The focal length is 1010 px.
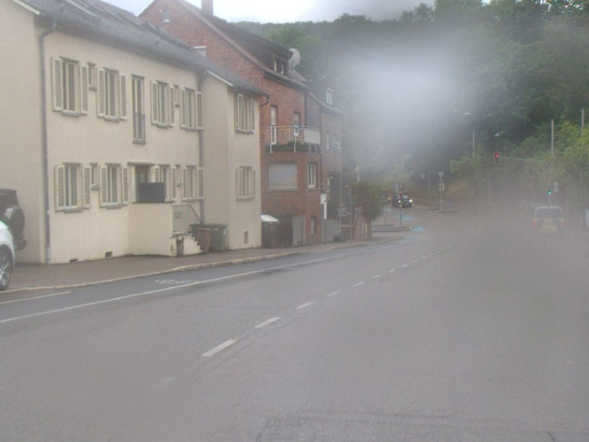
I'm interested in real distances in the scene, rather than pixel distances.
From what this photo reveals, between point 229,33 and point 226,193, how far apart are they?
16260 mm

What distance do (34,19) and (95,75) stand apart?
3936 millimetres

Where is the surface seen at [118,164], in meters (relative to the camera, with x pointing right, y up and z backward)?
(-5.68, 1.75, -32.75)

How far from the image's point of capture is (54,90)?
2818cm

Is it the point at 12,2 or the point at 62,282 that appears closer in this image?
the point at 62,282

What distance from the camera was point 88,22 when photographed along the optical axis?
1198 inches

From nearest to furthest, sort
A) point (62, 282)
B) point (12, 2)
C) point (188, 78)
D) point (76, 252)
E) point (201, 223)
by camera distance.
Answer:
point (62, 282), point (12, 2), point (76, 252), point (201, 223), point (188, 78)

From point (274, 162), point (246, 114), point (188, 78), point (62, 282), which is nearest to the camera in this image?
point (62, 282)

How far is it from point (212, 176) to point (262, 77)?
1170 centimetres

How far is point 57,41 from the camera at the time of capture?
28451 mm

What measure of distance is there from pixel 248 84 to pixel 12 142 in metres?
16.3

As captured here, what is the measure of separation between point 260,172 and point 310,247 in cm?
405

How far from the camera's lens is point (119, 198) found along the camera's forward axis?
32.8m

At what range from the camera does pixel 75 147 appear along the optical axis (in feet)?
96.7

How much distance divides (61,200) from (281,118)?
88.8 ft

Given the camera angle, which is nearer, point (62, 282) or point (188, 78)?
point (62, 282)

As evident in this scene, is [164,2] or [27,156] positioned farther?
[164,2]

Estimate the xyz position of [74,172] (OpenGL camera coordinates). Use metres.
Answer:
(-6.44, 1.36, -29.79)

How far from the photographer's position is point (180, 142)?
1510 inches

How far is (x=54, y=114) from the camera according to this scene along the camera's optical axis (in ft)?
92.6

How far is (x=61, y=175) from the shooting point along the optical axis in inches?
1120

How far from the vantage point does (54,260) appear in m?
28.1

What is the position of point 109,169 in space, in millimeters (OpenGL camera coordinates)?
(-5808, 1526, -31870)
